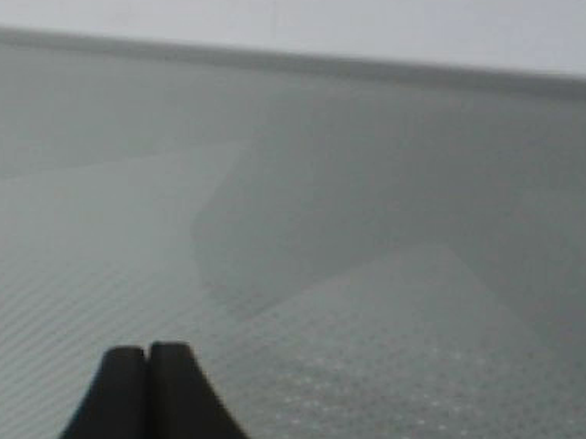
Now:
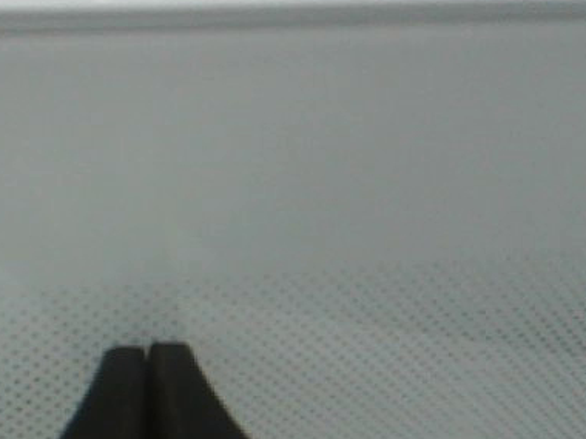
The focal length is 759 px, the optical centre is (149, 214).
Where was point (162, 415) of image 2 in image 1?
on the gripper
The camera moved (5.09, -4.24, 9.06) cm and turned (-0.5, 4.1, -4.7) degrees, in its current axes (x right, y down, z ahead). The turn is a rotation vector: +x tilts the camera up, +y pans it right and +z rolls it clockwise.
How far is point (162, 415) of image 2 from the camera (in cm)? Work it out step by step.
Same point in image 1: it moves with the camera, so can't triangulate
Estimated depth ≈ 9.5 cm
